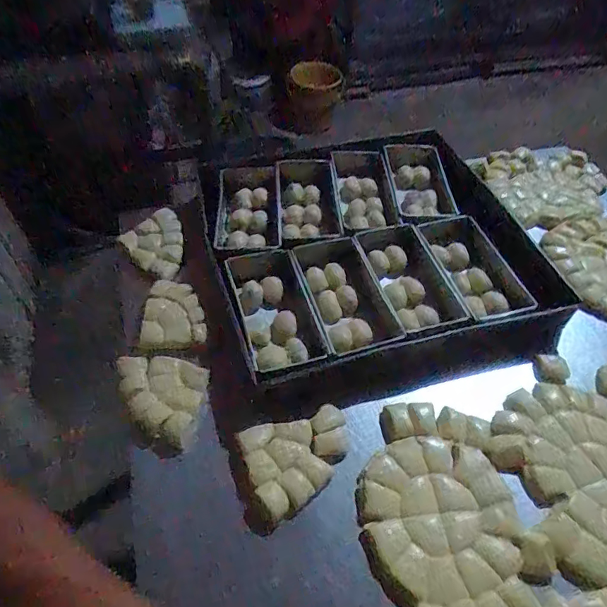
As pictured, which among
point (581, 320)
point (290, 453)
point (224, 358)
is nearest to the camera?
point (290, 453)

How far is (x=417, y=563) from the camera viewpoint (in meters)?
0.484

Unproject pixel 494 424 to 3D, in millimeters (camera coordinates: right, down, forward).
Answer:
(233, 148, 582)

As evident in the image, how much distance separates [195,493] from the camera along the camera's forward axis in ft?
1.746

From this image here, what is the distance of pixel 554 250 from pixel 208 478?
61.6 cm

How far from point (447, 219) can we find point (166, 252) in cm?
44.7

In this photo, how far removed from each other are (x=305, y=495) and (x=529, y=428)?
279 mm

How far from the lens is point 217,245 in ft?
2.292

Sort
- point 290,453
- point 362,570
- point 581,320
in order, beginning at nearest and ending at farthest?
1. point 362,570
2. point 290,453
3. point 581,320

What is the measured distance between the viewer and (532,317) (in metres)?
0.622

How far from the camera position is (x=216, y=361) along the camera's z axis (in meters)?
0.615

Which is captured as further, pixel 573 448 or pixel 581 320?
pixel 581 320

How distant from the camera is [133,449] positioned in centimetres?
55.0

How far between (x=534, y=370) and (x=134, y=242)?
612mm

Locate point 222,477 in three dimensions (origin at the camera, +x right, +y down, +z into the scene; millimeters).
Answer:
(-92, 197, 541)

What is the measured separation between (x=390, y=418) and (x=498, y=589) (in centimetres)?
20.1

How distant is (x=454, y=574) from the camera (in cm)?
47.7

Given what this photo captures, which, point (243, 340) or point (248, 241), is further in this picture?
point (248, 241)

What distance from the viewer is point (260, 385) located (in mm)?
572

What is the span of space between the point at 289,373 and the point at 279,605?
23.8cm

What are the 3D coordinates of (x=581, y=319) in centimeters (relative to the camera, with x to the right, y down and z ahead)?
(40.0, 2.3, 68.7)

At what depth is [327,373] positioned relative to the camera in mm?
581
